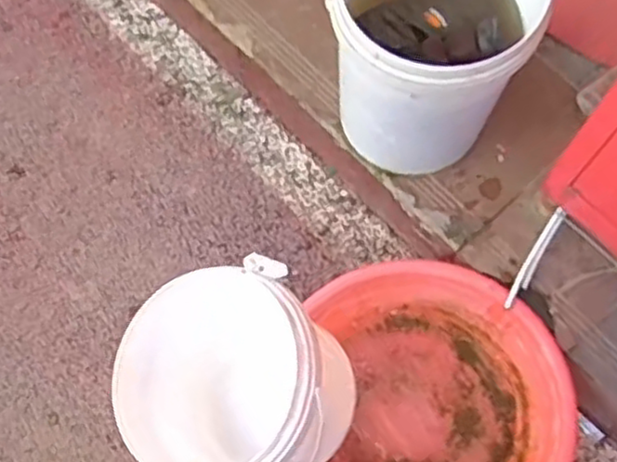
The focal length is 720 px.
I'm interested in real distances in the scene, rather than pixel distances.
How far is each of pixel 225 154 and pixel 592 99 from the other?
2.289 ft

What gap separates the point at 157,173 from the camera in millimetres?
1492

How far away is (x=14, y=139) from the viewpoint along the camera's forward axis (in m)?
1.518

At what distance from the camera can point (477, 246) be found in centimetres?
126.7

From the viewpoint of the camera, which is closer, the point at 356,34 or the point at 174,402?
the point at 174,402

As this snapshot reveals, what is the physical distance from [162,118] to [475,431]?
0.894m

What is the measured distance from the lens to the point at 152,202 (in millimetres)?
1471

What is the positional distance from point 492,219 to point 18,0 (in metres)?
1.119

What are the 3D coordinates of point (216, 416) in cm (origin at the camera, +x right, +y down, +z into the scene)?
(-9.9, 20.0, 75.0)

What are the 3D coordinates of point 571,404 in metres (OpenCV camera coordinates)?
(0.431, 0.288, 1.166)

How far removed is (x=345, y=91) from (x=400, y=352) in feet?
1.597

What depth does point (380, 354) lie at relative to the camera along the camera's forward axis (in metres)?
1.339

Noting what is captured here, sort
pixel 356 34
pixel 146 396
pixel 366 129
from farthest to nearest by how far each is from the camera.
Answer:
pixel 366 129 > pixel 356 34 > pixel 146 396

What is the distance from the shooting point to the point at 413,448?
4.212 ft

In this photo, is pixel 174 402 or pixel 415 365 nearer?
pixel 174 402

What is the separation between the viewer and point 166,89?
1.551 meters

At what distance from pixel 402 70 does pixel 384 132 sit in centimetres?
25.3

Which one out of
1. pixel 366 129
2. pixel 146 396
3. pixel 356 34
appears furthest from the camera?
pixel 366 129

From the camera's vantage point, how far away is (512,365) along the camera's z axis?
1.292 metres

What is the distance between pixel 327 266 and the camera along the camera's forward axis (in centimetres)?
143.6

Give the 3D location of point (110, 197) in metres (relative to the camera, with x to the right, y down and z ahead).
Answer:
(-0.409, -0.067, 1.473)

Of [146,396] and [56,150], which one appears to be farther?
[56,150]

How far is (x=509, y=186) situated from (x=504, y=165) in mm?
40
